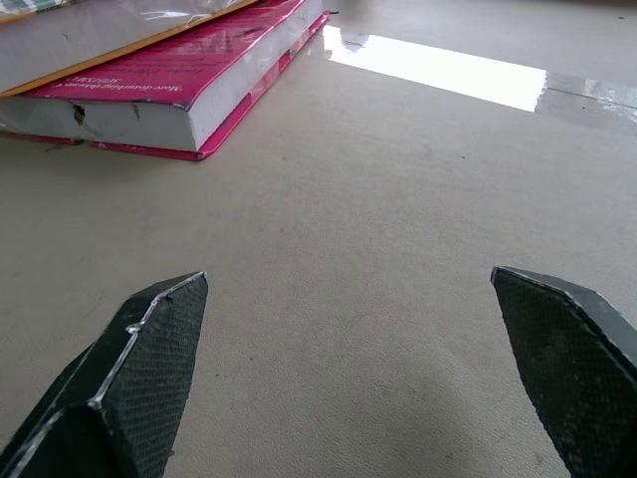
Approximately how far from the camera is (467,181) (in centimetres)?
18.3

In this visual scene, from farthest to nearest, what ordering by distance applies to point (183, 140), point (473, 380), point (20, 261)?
point (183, 140)
point (20, 261)
point (473, 380)

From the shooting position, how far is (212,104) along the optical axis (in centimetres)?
20.4

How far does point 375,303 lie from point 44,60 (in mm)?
211

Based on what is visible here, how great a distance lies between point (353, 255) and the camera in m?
0.15

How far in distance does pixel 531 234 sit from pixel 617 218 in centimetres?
4.1

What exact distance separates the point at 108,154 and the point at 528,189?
0.21 m

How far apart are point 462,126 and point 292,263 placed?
0.445 feet

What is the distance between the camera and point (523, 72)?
0.27m

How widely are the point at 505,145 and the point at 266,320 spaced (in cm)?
15.7

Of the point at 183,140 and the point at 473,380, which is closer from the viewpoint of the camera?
the point at 473,380

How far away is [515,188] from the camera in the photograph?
178 millimetres

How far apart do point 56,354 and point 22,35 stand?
165 mm

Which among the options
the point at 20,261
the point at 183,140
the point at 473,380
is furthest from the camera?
the point at 183,140

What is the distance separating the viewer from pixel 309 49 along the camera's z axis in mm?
320

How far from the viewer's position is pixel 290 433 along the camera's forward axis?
0.10 meters

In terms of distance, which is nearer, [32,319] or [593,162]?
[32,319]

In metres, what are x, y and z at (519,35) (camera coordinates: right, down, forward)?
(0.171, -0.169, 0.324)

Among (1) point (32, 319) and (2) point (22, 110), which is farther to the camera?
(2) point (22, 110)

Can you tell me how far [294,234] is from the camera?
0.16 meters

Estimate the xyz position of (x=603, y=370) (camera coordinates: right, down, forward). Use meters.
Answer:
(0.046, 0.021, 0.062)

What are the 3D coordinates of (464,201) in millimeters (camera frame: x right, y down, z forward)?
(66, -16, 173)

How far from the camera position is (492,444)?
10.0 cm
